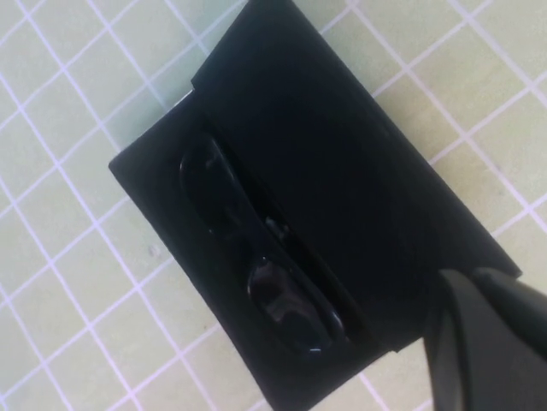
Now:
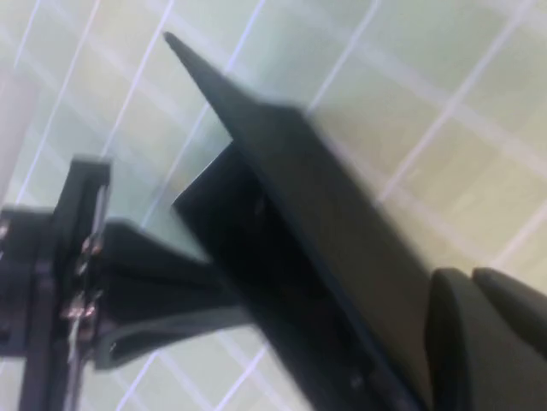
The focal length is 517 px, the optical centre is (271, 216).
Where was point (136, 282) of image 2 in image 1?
moved
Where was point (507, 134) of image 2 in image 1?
hidden
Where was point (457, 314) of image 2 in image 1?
on the gripper
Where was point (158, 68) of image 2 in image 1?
[126, 25]
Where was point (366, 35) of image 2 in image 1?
hidden
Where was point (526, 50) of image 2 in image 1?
[398, 96]
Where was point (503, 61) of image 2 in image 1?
[383, 99]
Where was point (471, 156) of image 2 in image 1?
hidden
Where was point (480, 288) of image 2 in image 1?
on the gripper
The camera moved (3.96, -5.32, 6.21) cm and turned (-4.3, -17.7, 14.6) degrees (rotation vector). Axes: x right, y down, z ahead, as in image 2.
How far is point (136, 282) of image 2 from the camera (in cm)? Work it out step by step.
Match in image 1: it moved, so can't triangulate
Depth ≈ 20.7 cm
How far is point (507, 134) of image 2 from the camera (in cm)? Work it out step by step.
Match in image 1: hidden, so can't triangulate
Depth ≈ 19.2 cm
